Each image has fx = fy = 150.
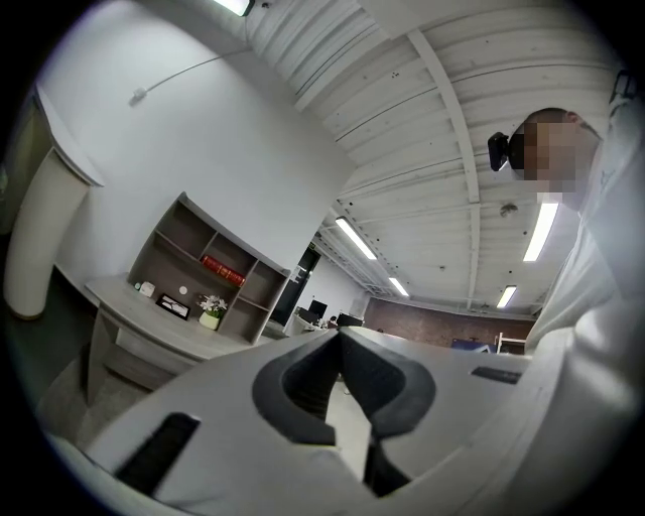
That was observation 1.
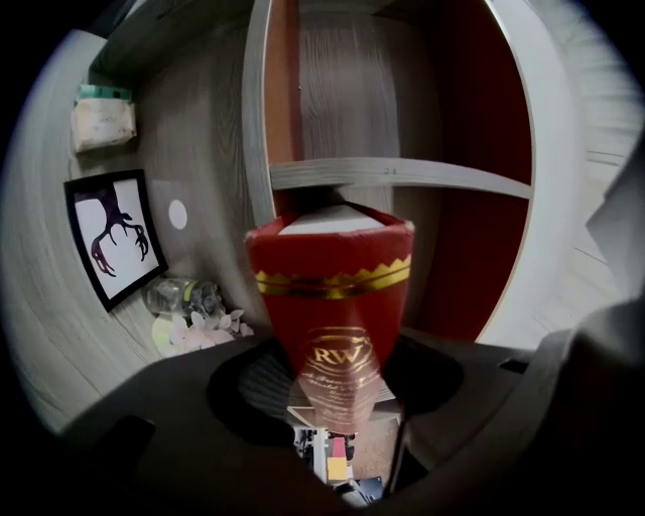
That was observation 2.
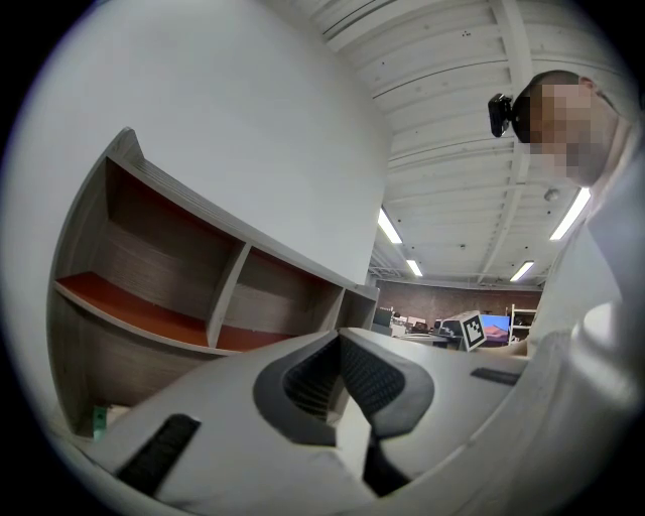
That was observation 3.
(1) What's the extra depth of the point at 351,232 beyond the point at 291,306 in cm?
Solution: 19.9 cm
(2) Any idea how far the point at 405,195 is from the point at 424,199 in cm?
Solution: 29.4 cm
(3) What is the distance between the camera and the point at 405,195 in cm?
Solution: 201.6 cm
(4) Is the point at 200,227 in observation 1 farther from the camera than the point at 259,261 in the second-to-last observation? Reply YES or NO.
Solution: YES
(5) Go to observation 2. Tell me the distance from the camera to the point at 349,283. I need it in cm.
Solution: 4.8 cm
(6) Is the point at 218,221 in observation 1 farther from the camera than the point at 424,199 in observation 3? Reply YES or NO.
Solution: NO
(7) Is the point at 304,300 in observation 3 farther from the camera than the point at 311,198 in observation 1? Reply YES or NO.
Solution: NO
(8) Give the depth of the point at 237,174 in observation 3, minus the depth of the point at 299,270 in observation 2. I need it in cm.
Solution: 28.0 cm
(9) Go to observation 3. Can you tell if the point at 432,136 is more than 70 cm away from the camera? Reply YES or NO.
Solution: YES
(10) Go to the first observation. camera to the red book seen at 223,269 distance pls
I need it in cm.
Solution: 77.3 cm
